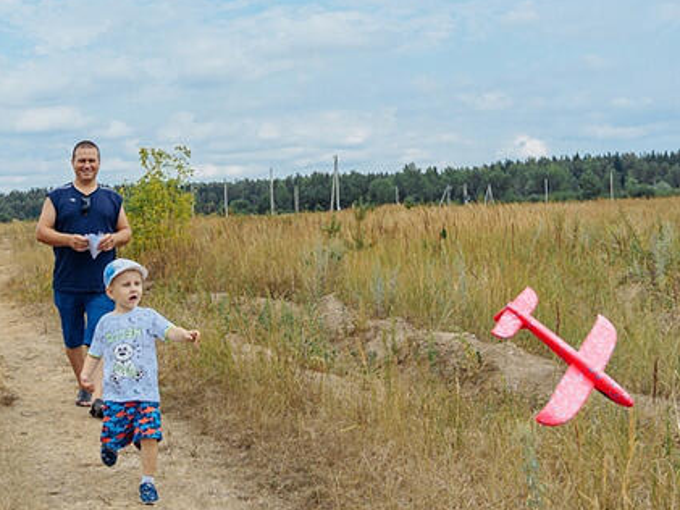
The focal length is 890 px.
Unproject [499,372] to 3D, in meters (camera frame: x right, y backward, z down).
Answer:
(1.18, -6.89, 0.87)

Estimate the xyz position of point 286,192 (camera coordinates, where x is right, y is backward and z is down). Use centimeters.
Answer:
(-418, -6948, -484)

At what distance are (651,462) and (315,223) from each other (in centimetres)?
1055

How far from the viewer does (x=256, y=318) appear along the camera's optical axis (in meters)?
8.71

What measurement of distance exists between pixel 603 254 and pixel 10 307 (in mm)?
8433

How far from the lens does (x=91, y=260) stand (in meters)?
6.57

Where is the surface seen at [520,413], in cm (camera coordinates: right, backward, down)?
(112, -578, 99)

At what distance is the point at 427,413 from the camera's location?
5.58 meters

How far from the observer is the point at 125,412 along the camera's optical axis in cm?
516

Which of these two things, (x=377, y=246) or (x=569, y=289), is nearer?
(x=569, y=289)

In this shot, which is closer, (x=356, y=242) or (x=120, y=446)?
(x=120, y=446)

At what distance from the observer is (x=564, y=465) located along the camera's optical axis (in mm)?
4486

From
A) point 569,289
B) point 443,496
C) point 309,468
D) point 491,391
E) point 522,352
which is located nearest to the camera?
point 443,496

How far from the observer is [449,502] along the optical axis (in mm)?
4339

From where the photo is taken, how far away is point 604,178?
267 ft

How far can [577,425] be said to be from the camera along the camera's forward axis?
4629 millimetres

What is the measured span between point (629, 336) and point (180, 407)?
11.7ft

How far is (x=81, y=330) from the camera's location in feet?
22.2

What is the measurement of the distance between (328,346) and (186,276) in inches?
193

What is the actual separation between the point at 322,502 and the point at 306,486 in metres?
0.29

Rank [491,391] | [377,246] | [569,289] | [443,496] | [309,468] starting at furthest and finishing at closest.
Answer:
[377,246], [569,289], [491,391], [309,468], [443,496]

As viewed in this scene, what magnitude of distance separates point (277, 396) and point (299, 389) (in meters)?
0.17

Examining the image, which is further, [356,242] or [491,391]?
[356,242]
